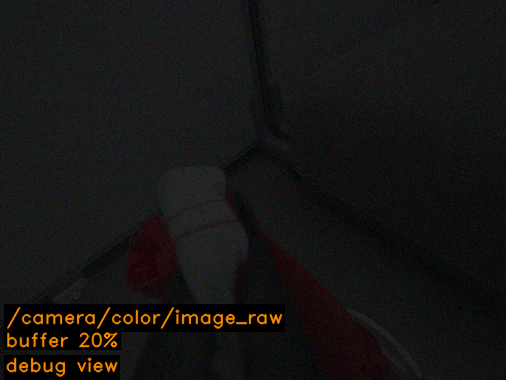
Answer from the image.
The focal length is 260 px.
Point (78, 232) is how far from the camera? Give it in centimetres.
58.6
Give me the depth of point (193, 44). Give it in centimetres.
57.4
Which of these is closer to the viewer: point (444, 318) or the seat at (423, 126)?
seat at (423, 126)
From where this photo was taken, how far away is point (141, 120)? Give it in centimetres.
56.9
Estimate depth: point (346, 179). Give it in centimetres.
52.2
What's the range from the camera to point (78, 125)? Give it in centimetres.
48.6
